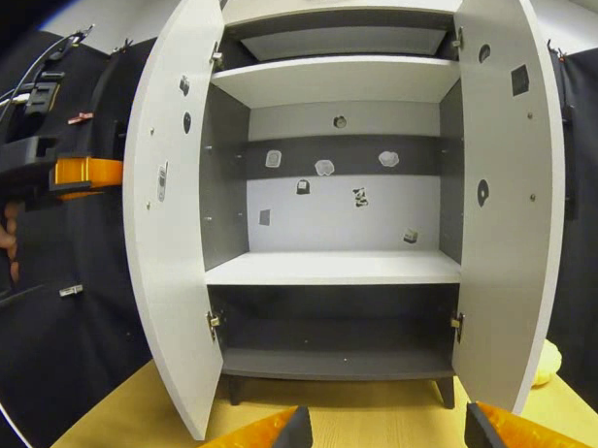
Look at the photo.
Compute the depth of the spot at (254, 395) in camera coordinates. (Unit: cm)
56.8 centimeters
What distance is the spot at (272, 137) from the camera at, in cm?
73.3 centimeters
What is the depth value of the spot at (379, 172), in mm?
688 millimeters
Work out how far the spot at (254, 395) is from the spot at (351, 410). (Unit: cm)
21.5 centimeters
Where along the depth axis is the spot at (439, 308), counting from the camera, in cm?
58.9 centimeters
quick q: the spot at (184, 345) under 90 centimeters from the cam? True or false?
true
